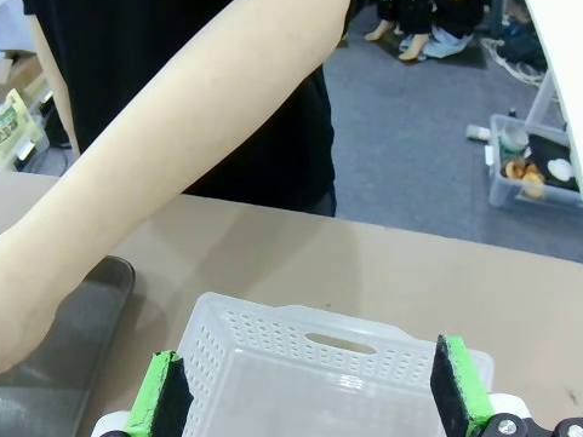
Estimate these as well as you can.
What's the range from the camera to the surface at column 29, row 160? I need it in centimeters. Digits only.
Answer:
182
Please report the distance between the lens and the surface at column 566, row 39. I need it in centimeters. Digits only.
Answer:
63
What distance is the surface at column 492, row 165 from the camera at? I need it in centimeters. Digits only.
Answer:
153
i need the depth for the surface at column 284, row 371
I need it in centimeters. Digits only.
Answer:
35
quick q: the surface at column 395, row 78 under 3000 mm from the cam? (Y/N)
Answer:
Y
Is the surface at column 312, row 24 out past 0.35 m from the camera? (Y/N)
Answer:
N
